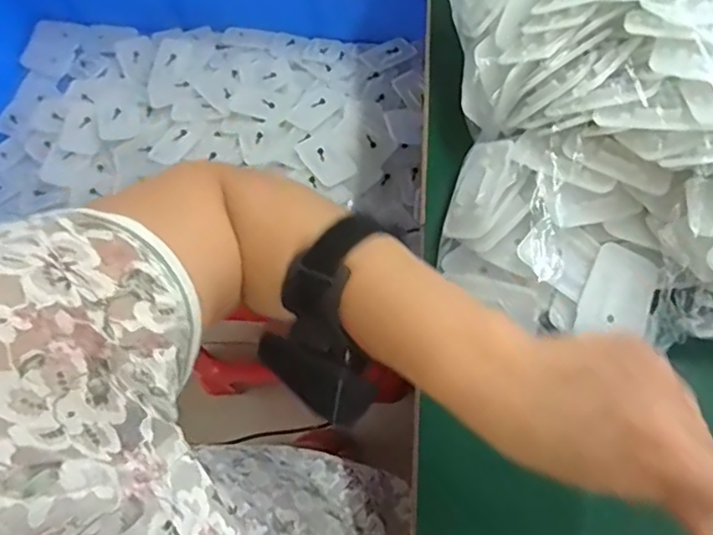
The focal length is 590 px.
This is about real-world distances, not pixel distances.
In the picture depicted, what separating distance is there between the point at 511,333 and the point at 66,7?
0.76 m

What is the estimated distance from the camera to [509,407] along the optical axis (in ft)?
0.80

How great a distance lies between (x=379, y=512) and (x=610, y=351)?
30.4 centimetres

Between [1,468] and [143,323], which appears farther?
[143,323]

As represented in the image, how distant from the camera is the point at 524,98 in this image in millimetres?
380

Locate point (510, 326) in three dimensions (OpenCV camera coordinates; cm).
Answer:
(6.9, 2.6, 25.5)

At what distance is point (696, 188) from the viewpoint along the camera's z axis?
12.73 inches

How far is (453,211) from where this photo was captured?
1.281 ft

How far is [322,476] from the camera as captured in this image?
1.645 feet

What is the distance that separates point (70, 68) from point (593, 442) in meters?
0.80

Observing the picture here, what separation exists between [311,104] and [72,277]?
49.9cm

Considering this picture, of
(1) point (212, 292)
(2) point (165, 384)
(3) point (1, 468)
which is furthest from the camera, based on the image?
(1) point (212, 292)

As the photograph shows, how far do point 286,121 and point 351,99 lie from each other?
3.20 inches

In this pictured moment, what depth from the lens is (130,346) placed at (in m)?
0.23

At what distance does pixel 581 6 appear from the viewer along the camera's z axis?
35.3cm

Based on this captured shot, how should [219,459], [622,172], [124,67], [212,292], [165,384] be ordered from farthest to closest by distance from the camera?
[124,67] → [219,459] → [622,172] → [212,292] → [165,384]

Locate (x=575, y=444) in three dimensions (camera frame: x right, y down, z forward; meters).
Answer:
(0.088, 0.071, 0.227)

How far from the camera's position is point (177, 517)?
0.21 m

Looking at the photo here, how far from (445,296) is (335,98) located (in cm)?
46.9

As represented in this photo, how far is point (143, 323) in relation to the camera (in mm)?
239

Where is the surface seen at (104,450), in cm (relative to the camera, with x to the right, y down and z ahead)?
(-8.1, 6.0, 20.4)

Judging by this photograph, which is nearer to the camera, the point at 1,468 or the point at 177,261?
the point at 1,468

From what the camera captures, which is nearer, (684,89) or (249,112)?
(684,89)
